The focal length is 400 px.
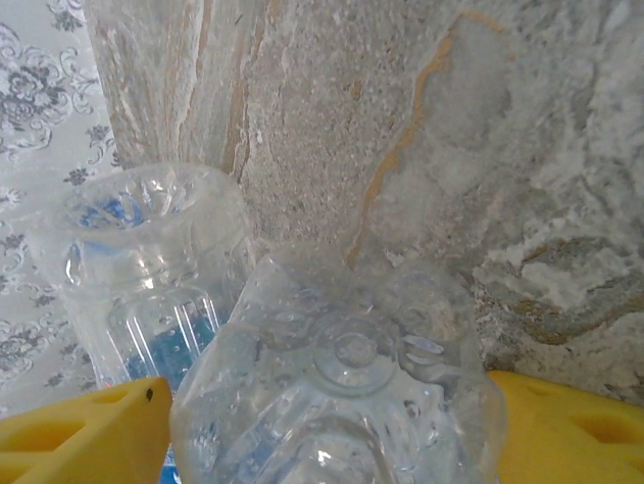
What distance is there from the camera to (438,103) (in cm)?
7.4

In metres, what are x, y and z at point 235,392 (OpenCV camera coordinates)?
(-0.018, 0.032, 0.084)

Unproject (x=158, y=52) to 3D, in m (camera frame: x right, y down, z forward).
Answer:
(-0.059, -0.068, 0.143)

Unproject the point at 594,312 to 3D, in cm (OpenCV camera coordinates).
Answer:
(4.8, 1.2, 6.9)

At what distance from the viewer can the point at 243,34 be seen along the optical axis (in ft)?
0.35

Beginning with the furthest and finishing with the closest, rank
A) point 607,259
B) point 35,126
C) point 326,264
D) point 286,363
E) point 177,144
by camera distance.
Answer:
point 35,126, point 177,144, point 326,264, point 286,363, point 607,259

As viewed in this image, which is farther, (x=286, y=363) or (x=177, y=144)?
(x=177, y=144)

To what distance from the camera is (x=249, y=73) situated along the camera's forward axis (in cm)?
11.1

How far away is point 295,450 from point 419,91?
0.07 meters

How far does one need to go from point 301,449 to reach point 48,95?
0.24m

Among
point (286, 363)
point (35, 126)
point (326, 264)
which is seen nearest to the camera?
point (286, 363)

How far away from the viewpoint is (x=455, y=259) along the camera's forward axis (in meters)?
0.09

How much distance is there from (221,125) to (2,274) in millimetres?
219

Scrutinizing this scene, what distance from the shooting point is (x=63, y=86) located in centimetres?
22.3

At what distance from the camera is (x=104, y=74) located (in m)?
0.19

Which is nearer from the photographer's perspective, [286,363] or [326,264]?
[286,363]

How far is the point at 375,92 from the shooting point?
0.274 ft

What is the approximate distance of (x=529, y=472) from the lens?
0.242ft

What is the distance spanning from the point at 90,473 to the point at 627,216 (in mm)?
93

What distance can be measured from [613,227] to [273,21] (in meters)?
0.09

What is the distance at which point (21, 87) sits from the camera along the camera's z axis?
0.21 meters

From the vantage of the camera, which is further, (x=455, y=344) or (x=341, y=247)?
(x=341, y=247)

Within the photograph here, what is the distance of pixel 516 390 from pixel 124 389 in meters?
0.08
